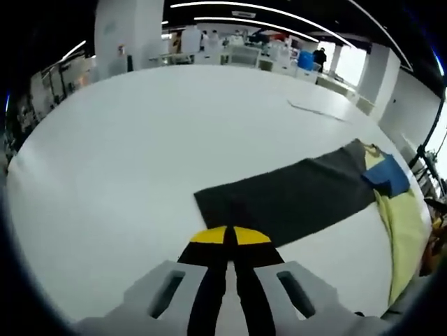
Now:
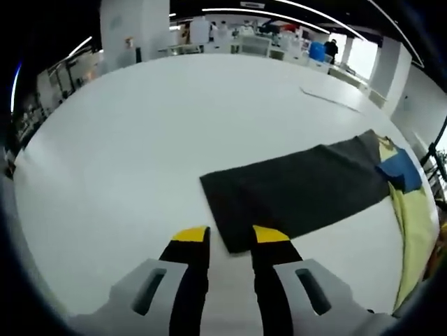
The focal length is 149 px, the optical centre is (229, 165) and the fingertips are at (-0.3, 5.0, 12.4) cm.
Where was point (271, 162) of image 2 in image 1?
[260, 178]
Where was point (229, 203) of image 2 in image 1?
[222, 217]
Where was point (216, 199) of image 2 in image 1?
[210, 214]
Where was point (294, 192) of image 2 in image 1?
[281, 205]
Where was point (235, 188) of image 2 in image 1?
[227, 203]
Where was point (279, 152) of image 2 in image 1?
[267, 168]
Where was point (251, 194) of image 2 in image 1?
[241, 208]
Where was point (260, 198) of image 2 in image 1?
[250, 211]
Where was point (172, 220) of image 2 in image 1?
[169, 233]
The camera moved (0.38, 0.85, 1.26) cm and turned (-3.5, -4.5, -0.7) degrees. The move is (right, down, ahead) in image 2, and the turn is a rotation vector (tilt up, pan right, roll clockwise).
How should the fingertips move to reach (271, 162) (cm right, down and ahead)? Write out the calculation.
In image 1: (260, 178)
Lens distortion: small
Without the rotation = (260, 178) rotated by (3.5, 4.5, 0.7) degrees = (272, 169)
Disparity in y = 169 − 162 = 7 px, too small to triangulate
Estimated depth ≈ 18.2 cm
Right of the camera ≈ 5.3 cm
Down from the camera ≈ -0.4 cm
From the fingertips = (right, down, depth) − fingertips = (5.3, -0.4, 18.2) − (-0.3, 5.0, 12.4) = (5.6, -5.4, 5.8) cm
If I closed now, would that point be between the fingertips? no
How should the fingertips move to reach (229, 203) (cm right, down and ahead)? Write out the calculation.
In image 1: (222, 217)
Lens distortion: small
Without the rotation = (222, 217) rotated by (3.5, 4.5, 0.7) degrees = (233, 207)
Disparity in x = 233 − 229 = 4 px, too small to triangulate
Estimated depth ≈ 14.6 cm
Right of the camera = (x − centre x) × depth / focal length = (229 − 229) × 14.6 / 149 = 0.0 cm
Down from the camera = (y − centre y) × depth / focal length = (203 − 165) × 14.6 / 149 = 3.7 cm
From the fingertips = (right, down, depth) − fingertips = (0.0, 3.7, 14.6) − (-0.3, 5.0, 12.4) = (0.3, -1.3, 2.2) cm
If I closed now, would that point be between the fingertips? no
